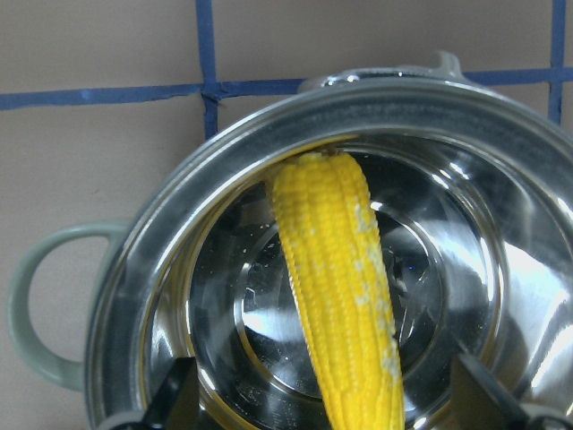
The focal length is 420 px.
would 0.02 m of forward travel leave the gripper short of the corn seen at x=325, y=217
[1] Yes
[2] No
1
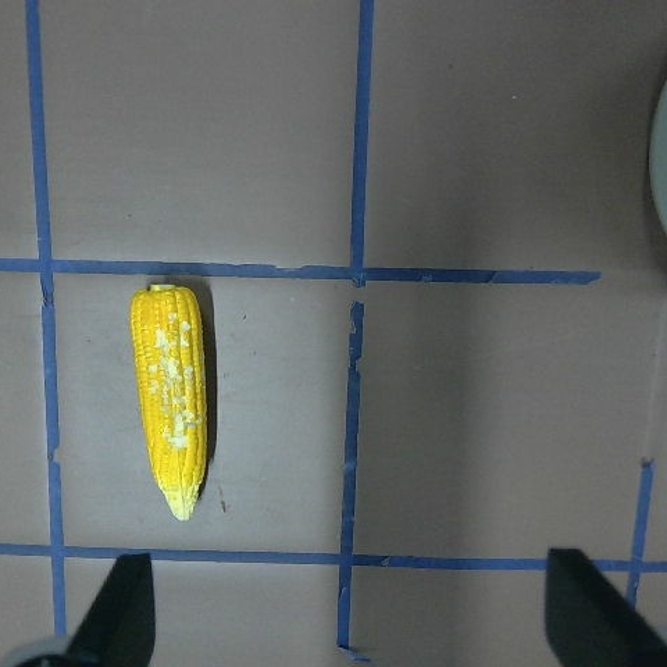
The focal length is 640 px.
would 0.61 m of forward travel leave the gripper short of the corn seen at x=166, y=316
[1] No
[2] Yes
1
